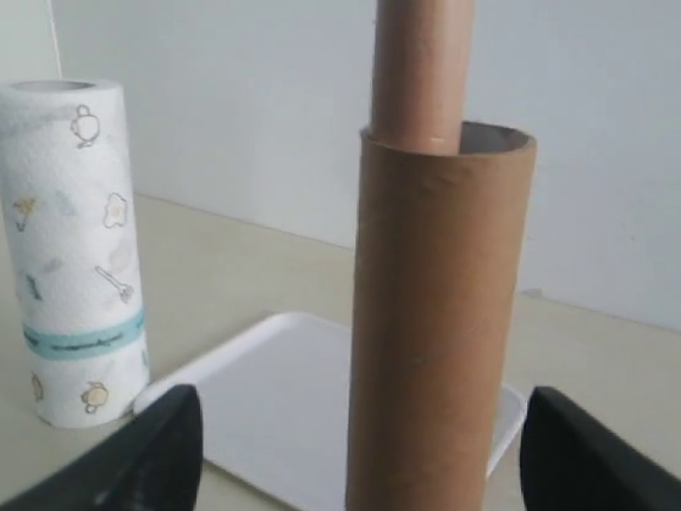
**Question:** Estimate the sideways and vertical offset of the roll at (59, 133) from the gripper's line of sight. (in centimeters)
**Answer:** 18.8 to the left; 1.9 up

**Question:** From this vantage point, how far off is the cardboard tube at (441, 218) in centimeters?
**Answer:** 15.6

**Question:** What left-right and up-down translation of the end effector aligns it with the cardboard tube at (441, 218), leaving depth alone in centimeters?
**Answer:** 1.9 to the right; 2.9 up

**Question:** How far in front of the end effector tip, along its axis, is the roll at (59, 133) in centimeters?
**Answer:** 27.9

